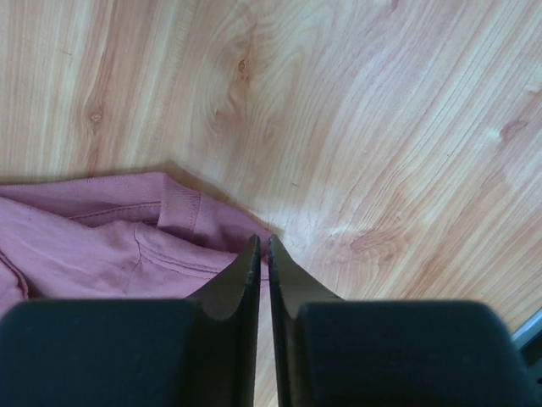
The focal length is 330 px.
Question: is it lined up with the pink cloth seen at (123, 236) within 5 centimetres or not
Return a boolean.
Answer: false

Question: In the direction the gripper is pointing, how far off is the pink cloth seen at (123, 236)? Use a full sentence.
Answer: Projected onto the approach axis, the distance from the fingertips to the pink cloth seen at (123, 236) comes to 1.1 centimetres.

